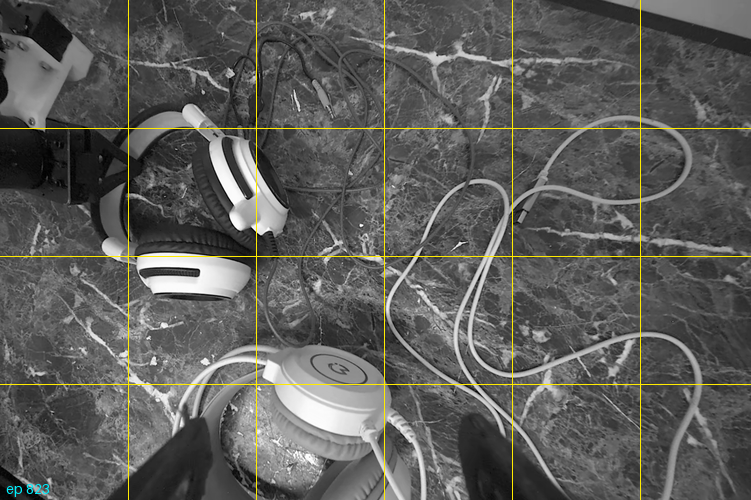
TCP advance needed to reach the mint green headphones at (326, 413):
8.1 centimetres
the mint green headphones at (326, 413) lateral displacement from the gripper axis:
0.5 centimetres to the left
